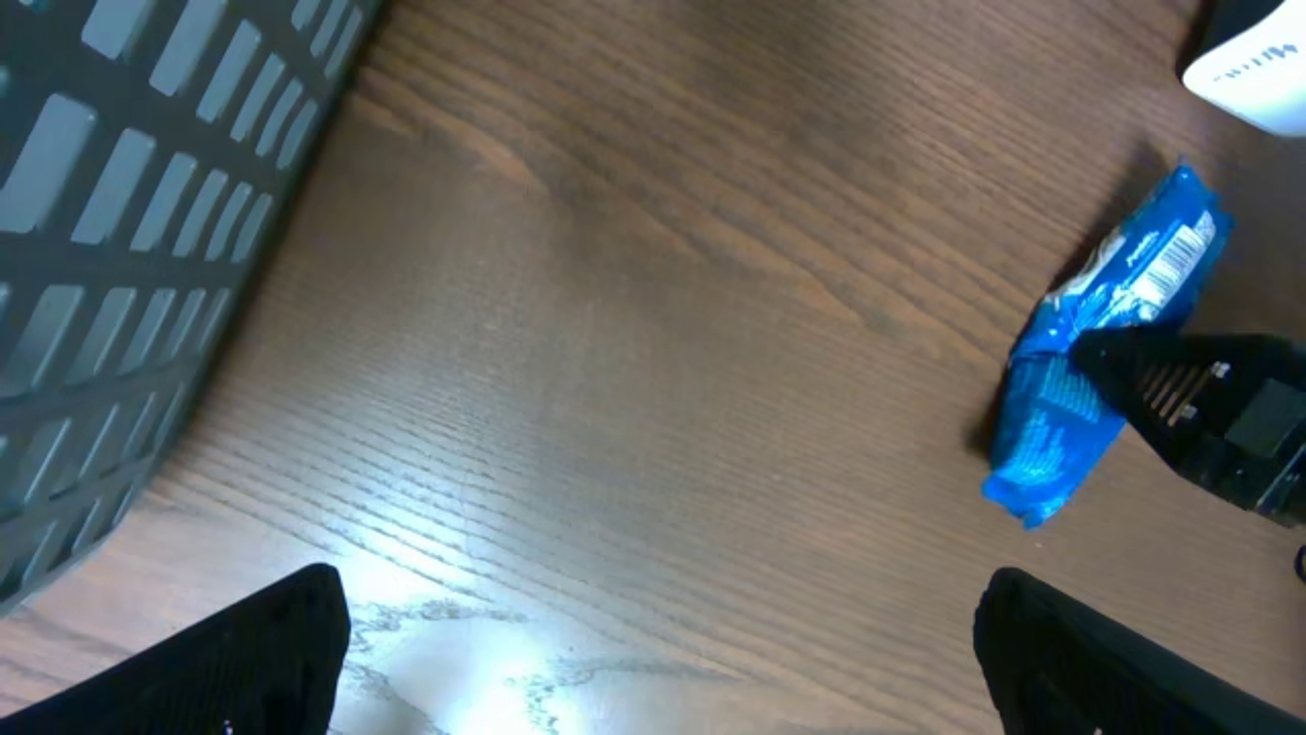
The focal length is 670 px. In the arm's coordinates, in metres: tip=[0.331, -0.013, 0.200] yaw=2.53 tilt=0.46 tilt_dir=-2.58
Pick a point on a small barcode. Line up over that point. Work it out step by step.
Small barcode: at (1158, 284)
Going straight down, the gripper lands at: (565, 429)
Error right in the picture ≈ 0.271 m
Error up in the picture ≈ 0.069 m
Picture right, in the arm's axes = (cos(yaw), sin(yaw)) = (cos(2.53), sin(2.53)) = (-0.819, 0.574)
Picture up, in the arm's axes = (-sin(yaw), cos(yaw)) = (-0.574, -0.819)
Move = error right * picture right + error up * picture up = 0.271 * (-0.819, 0.574) + 0.069 * (-0.574, -0.819) = (-0.262, 0.099) m
Target = tip + move = (0.331, -0.013) + (-0.262, 0.099) = (0.069, 0.086) m
Distance to move = sqrt((-0.262)^2 + 0.099^2) = 0.280 m
Already lined up (within 0.02 m)? 0.280 >= 0.02, so no
